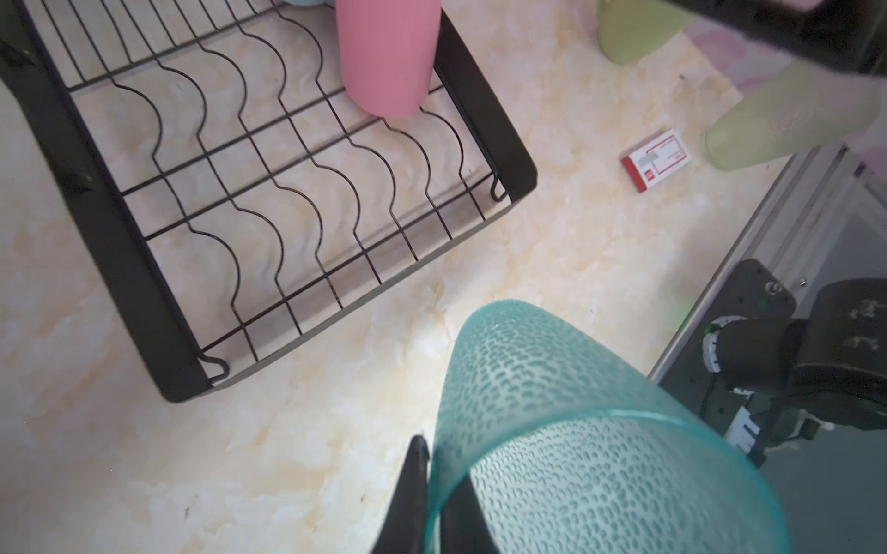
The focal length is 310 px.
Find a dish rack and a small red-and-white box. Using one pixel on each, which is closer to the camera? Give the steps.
Dish rack: pixel (257, 204), depth: about 25.0 cm
Small red-and-white box: pixel (660, 156), depth: about 33.1 cm
Compare the depths: 25.0 < 33.1
Closer: dish rack
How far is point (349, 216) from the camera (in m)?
0.261
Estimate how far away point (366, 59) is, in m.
0.224
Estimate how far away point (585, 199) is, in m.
0.323
